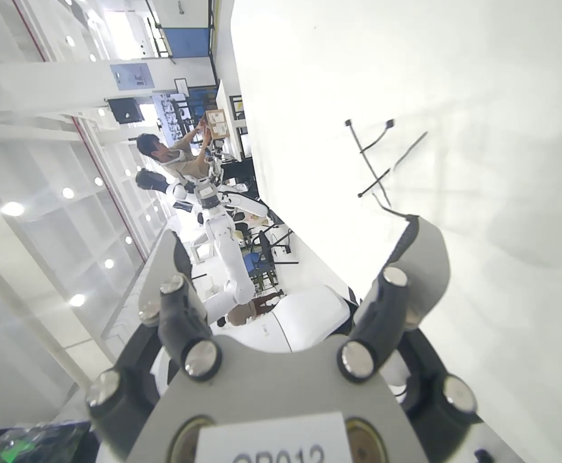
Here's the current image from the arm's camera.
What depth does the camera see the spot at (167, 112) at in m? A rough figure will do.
3.9 m

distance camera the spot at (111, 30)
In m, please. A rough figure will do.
3.9 m

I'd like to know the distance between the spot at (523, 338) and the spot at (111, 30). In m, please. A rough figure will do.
6.7 m

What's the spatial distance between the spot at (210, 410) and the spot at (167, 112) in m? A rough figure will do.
5.1 m

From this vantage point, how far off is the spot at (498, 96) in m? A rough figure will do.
0.1 m

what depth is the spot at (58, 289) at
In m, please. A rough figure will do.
3.3 m

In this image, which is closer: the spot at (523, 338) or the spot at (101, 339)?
The spot at (523, 338)

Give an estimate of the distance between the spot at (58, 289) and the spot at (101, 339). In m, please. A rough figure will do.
1.2 m

